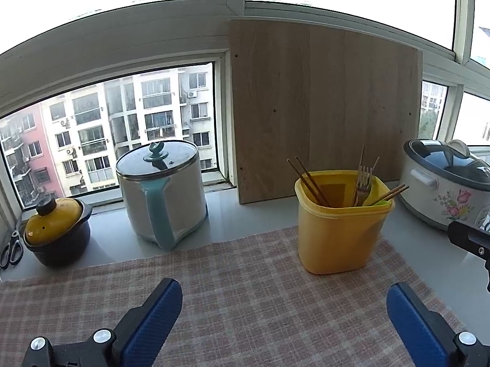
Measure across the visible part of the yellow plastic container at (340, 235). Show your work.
True span ~ 16.9 cm
Edges: (343, 171), (348, 270)
Apparent span = sqrt((348 - 343)**2 + (270 - 171)**2) = 99 px
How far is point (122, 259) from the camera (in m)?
0.422
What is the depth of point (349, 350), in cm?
31.0
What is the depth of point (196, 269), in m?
0.419
